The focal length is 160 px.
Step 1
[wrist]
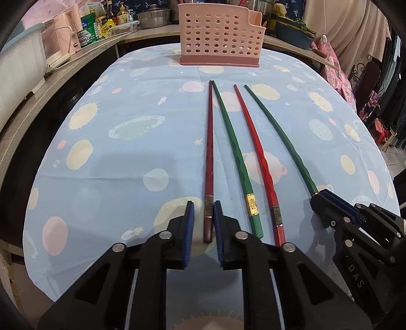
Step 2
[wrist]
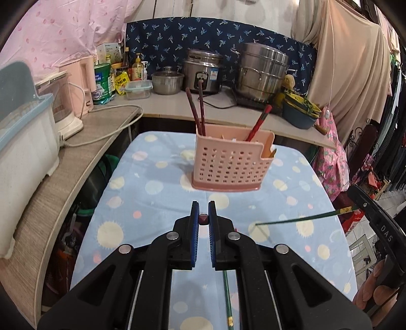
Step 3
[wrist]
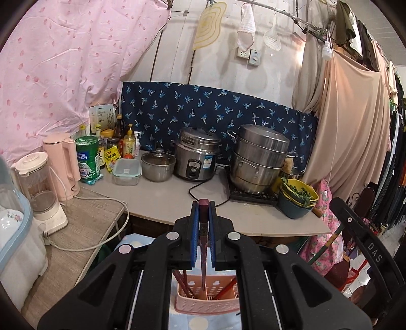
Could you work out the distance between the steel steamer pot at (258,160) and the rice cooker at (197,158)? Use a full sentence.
The steel steamer pot at (258,160) and the rice cooker at (197,158) are 30.7 cm apart.
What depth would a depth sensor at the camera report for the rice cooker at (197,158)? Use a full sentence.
The depth at the rice cooker at (197,158) is 79.6 cm.
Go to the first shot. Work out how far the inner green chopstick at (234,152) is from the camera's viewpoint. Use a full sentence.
The camera is separated from the inner green chopstick at (234,152) by 16.0 cm.
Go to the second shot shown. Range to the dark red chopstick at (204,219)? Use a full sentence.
The dark red chopstick at (204,219) lies at roughly 11.5 cm from the camera.
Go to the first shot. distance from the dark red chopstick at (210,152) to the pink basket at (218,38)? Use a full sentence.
The real-world distance between the dark red chopstick at (210,152) and the pink basket at (218,38) is approximately 26.1 cm.
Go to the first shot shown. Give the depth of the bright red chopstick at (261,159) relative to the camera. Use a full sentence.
Looking through the camera, the bright red chopstick at (261,159) is about 15.5 cm away.
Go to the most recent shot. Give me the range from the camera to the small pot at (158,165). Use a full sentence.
The depth at the small pot at (158,165) is 75.0 cm.
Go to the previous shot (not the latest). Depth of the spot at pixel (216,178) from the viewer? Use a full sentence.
Judging by eye, the spot at pixel (216,178) is 36.4 cm from the camera.
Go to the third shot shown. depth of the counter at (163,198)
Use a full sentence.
The counter at (163,198) has a depth from the camera of 68.3 cm.
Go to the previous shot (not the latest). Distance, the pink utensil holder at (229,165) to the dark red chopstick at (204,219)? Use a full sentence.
The distance separating the pink utensil holder at (229,165) and the dark red chopstick at (204,219) is roughly 23.2 cm.
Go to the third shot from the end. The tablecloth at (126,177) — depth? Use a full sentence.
The z-distance from the camera to the tablecloth at (126,177) is 14.2 cm.
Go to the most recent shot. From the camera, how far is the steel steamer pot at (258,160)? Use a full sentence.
Along the camera's viewing axis, the steel steamer pot at (258,160) is 70.1 cm out.
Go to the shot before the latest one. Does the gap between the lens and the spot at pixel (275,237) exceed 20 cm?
Yes
